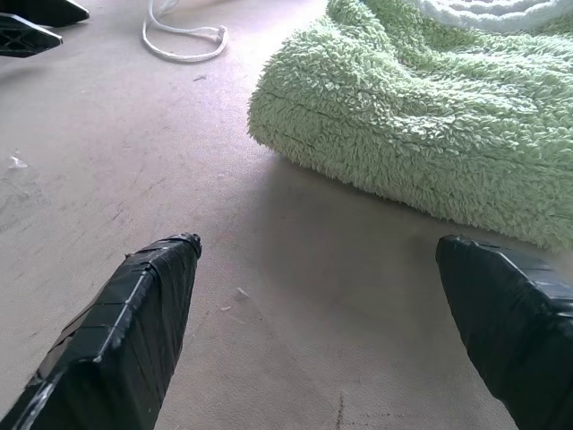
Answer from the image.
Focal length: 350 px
Estimate the camera's range to the spot at pixel (64,67). Use inches. Roughly is fine. Say it as you would aloud.
Answer: Nine inches
Where along the depth axis is the towel at (430,124), counting from the camera? Use inches. Roughly is fine. Say it as you would aloud.
Answer: Four inches
Please estimate how far the spot at pixel (332,341) lies from the towel at (430,124). Use inches. Roughly is fine. Say it as you would aloud.
Answer: Three inches
Next, the distance between the spot at pixel (183,332) and the spot at pixel (22,374). Use inches. Roughly is fine. Say it as you would aloud.
Answer: Two inches
Is the spot at pixel (183,332) or the spot at pixel (343,274) the nearer one?
Answer: The spot at pixel (183,332)
Need depth of the spot at pixel (208,151) from the camera. Use inches. Roughly is fine. Say it as you would aloud.
Answer: Six inches
